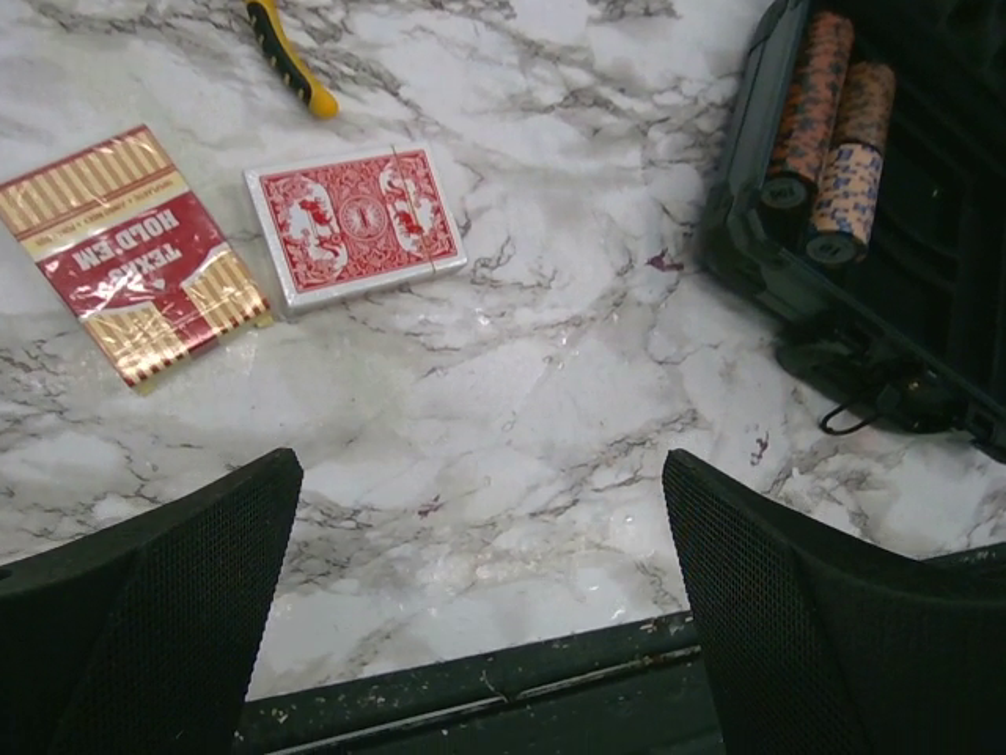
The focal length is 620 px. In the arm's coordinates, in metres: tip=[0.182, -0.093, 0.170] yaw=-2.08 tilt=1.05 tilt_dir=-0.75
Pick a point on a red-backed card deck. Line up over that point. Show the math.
Red-backed card deck: pixel (357, 222)
Spot straight below the gripper: (365, 465)
Offset right in the picture ≈ -0.011 m
Offset up in the picture ≈ 0.112 m
Picture right, in the arm's axes = (cos(yaw), sin(yaw)) = (cos(-2.08), sin(-2.08)) = (-0.487, -0.873)
Picture up, in the arm's axes = (-sin(yaw), cos(yaw)) = (0.873, -0.487)
Move = offset right × picture right + offset up × picture up = -0.011 × (-0.487, -0.873) + 0.112 × (0.873, -0.487) = (0.103, -0.045) m
New position = tip + move = (0.182, -0.093) + (0.103, -0.045) = (0.285, -0.138) m
Distance to move = √(0.103² + (-0.045)²) = 0.112 m
Lined up before moving (within 0.02 m)? 0.112 ≥ 0.02, so no
